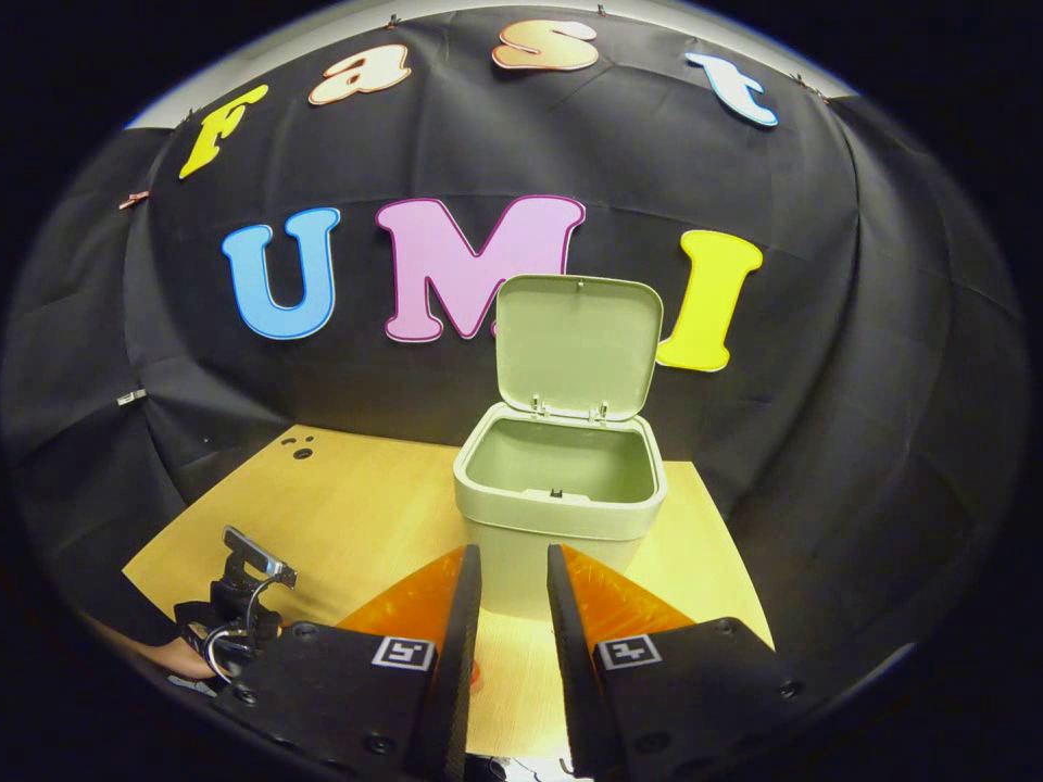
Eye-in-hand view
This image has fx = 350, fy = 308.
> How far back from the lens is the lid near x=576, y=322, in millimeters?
377 mm
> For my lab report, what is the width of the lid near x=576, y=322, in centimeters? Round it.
19 cm
